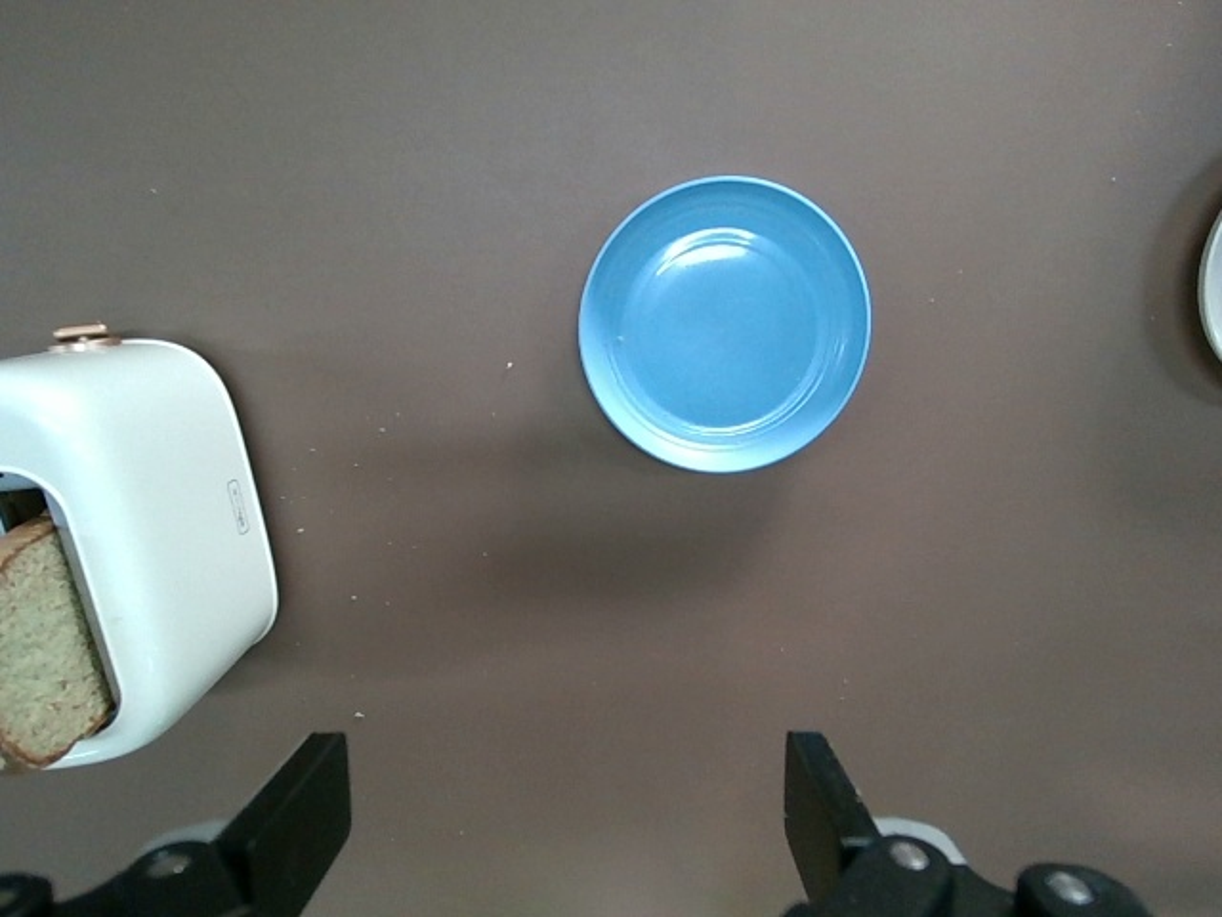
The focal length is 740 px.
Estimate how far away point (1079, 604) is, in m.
0.590
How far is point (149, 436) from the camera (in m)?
0.414
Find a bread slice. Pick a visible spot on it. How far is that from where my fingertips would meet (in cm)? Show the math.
Where the fingertips would meet: at (571, 746), depth ≈ 16.4 cm
Bread slice: at (58, 702), depth ≈ 36.9 cm
Forward = object depth − fingertip depth = 36.9 − 16.4 = 20.5 cm
Right of the fingertips ≈ -27.1 cm
Down from the fingertips ≈ 5.6 cm
Total distance = √(forward² + right² + down²) = √(20.5² + (-27.1)² + 5.6²) = 34.4 cm
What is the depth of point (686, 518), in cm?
55.9
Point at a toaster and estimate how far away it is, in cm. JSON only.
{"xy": [121, 434], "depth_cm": 39.3}
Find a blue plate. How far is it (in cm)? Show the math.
Position in the image: (722, 329)
Opposite edges: (724, 178), (724, 470)
Apparent size = 470 − 178 = 292 px
Physical size ≈ 19.6 cm
Distance = focal length × physical size ÷ apparent size = 740 × 19.6 ÷ 292 = 49.7 cm
